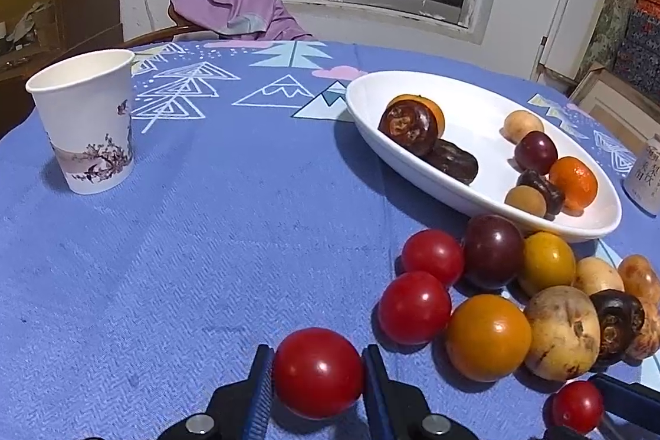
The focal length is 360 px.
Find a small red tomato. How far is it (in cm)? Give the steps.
Pixel: (434, 252)
Opposite edges: (404, 244), (464, 266)
Apparent size = √((464 - 404)² + (266 - 244)²) = 64 px
Actual size ≈ 3.2 cm
Distance = focal length · actual size / apparent size = 360 · 3.2 / 64 = 18.0 cm
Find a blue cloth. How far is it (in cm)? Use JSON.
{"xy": [48, 316], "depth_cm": 14.0}
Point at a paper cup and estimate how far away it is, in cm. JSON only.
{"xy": [84, 95], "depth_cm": 15.5}
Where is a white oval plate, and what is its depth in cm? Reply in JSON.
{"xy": [474, 111], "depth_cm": 34.0}
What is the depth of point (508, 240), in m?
0.165
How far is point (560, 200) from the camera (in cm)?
21.5
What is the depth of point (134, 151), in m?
0.245
